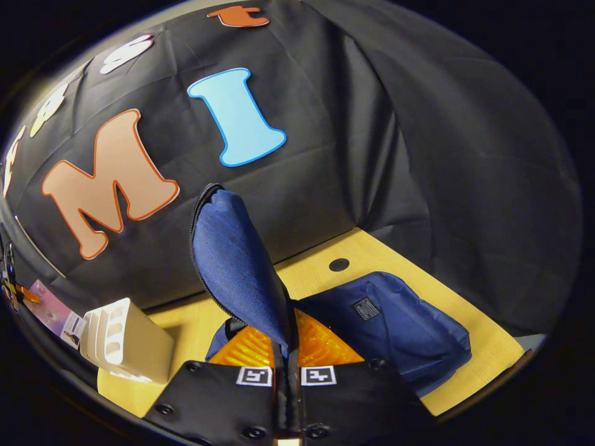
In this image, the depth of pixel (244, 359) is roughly 6.9 cm.
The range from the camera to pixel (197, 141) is 32.6 cm.
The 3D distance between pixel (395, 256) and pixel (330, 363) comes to 44.0 cm.
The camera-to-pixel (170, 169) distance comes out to 32.7 cm.
